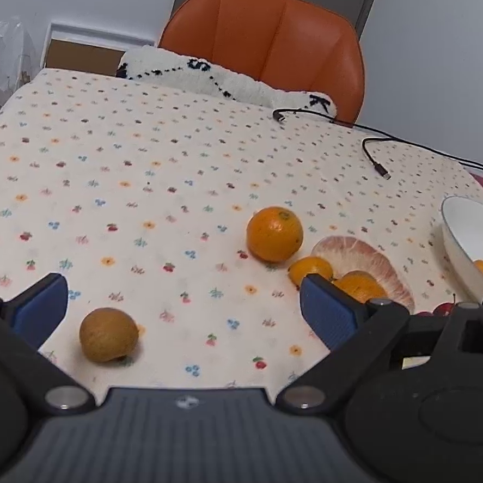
- Which is the narrower of the two in the real world, the orange near <276, 235> or the brown fruit near <107, 333>?
- The brown fruit.
- Suppose the brown fruit near <107, 333> doesn't move. Would the peeled pinkish segment near <348, 255> have to travel farther from the camera or closer to the camera to reach it?
- Closer.
- To bring the brown fruit near <107, 333> to the orange near <276, 235>, should the robot move it toward the left or the right side of the image?
- Right.
- If the robot picked up the brown fruit near <107, 333>, which horizontal direction would it need to carry it to reach the peeled pinkish segment near <348, 255>?
- Right.
- Against the brown fruit near <107, 333>, is the orange near <276, 235> nearer to or farther from the camera? Reply closer or farther.
- Farther.
- Looking at the frame, which way is the orange near <276, 235> from the brown fruit near <107, 333>, up or down?
- Up.
- To put the peeled pinkish segment near <348, 255> at the brown fruit near <107, 333>, which way in the frame must it move? Answer with up or down.
- Down.
